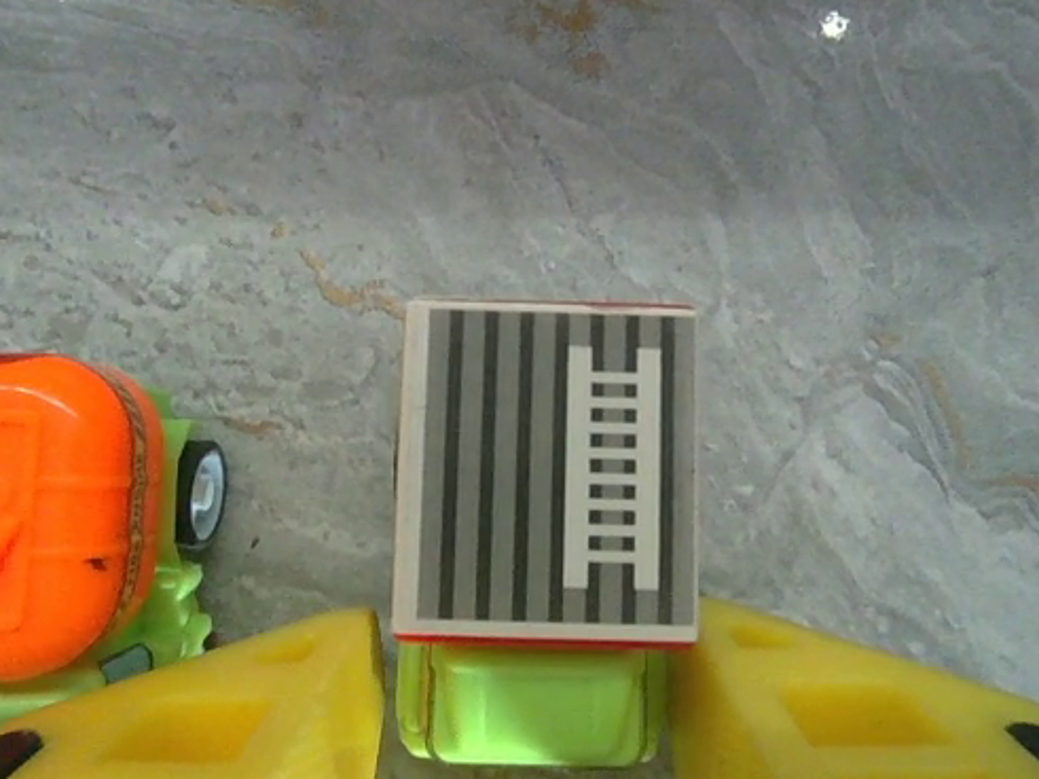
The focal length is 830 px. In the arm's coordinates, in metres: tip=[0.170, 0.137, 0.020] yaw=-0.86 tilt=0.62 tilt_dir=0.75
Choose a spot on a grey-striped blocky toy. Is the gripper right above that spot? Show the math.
Grey-striped blocky toy: pixel (547, 466)
Where the gripper would land: (524, 641)
Error right in the picture: about 0.002 m
Error up in the picture: about 0.019 m
Picture right, in the arm's axes = (cos(yaw), sin(yaw)) = (cos(-0.86), sin(-0.86)) = (0.652, -0.758)
Picture up, in the arm's axes = (-sin(yaw), cos(yaw)) = (0.758, 0.652)
Move = error right * picture right + error up * picture up = 0.002 * (0.652, -0.758) + 0.019 * (0.758, 0.652) = (0.016, 0.011) m
Target = tip + move = (0.170, 0.137) + (0.016, 0.011) = (0.186, 0.148) m
Distance to move = sqrt(0.016^2 + 0.011^2) = 0.019 m
Lined up (within 0.02 m)? 0.019 < 0.02, so yes
